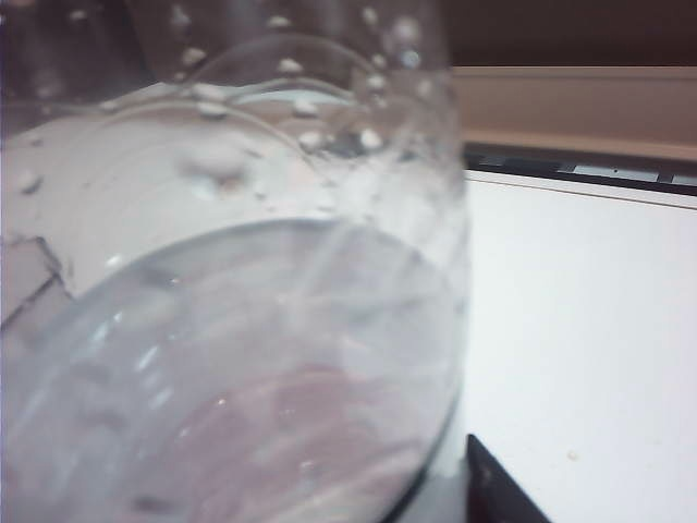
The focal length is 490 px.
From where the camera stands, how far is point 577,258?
279 millimetres

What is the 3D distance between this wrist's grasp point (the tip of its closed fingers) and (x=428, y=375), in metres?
0.134

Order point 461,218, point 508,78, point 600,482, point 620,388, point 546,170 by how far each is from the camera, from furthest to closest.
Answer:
1. point 508,78
2. point 546,170
3. point 461,218
4. point 620,388
5. point 600,482

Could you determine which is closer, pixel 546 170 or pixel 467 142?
pixel 546 170

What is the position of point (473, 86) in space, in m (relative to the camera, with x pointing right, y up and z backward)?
(0.106, 0.155, -0.444)

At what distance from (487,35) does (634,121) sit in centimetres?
14.5

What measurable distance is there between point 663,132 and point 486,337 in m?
0.262

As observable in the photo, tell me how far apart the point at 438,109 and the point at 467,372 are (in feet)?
1.000

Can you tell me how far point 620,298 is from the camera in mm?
247

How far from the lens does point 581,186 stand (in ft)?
1.136

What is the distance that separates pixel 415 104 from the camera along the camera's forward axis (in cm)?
45.8

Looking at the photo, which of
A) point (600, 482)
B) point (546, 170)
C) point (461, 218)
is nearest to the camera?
point (600, 482)

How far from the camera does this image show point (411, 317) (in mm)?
257

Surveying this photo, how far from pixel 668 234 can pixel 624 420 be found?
14.3cm

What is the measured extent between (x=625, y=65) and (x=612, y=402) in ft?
0.970

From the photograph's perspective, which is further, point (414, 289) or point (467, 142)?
point (467, 142)

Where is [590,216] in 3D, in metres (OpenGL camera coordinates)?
(0.149, 0.028, -0.314)

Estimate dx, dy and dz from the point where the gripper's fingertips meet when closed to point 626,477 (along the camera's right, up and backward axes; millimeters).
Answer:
(103, -38, -76)

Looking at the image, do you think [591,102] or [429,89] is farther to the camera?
[429,89]

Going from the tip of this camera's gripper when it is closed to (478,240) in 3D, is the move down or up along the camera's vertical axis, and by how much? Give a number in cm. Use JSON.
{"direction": "up", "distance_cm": 4.9}

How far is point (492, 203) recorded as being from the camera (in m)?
0.346

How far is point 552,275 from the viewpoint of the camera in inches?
10.67

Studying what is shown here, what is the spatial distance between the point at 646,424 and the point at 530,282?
95 millimetres

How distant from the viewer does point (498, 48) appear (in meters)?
0.439

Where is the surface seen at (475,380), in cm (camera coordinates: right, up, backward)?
(5.3, -5.3, -21.7)

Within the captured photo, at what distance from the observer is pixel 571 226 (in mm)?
308
